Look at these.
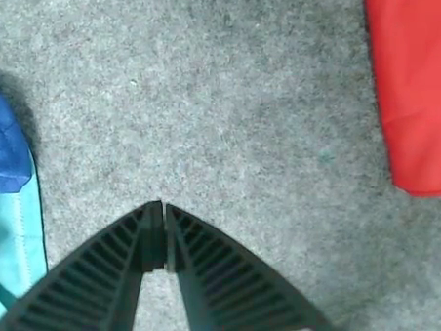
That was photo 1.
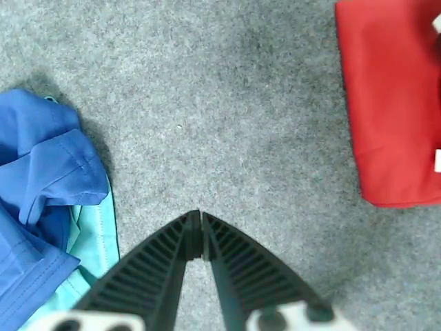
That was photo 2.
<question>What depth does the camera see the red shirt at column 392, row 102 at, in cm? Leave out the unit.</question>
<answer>17.9</answer>
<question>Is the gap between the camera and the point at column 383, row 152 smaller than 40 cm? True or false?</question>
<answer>true</answer>
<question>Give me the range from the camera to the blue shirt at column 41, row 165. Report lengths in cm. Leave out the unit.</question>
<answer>16.4</answer>
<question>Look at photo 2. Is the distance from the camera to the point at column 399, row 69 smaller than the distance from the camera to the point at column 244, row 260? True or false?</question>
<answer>false</answer>
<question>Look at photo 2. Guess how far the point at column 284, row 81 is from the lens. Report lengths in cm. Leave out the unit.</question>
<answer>17.5</answer>
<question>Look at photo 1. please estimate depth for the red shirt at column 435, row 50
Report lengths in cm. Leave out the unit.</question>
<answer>18.4</answer>
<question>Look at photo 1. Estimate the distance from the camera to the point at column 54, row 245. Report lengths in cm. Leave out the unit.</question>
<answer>20.0</answer>
